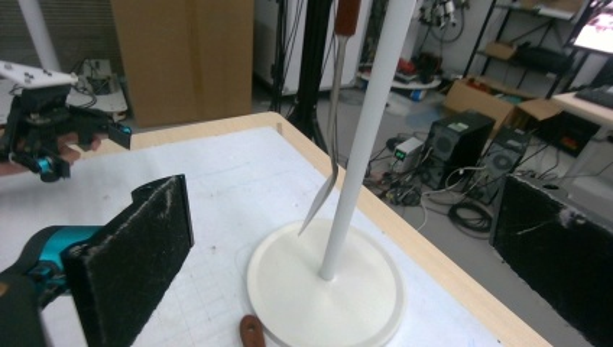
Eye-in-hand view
Estimate depth: pixel [414, 23]. [meters] Leave out the unit.
=> 2.63
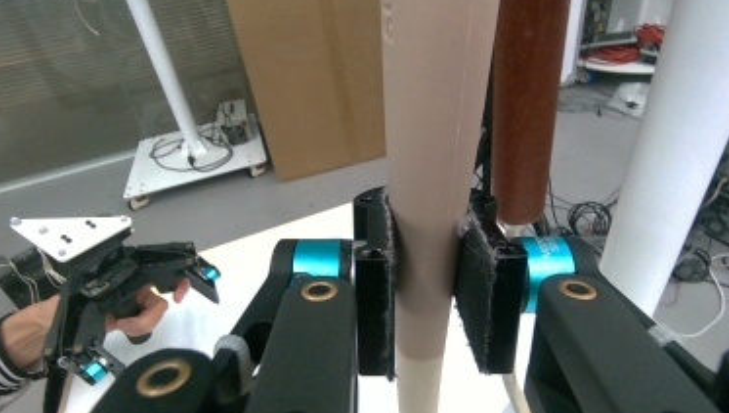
Estimate depth: pixel [657, 202]. [meters] Leave out the unit.
=> 0.10
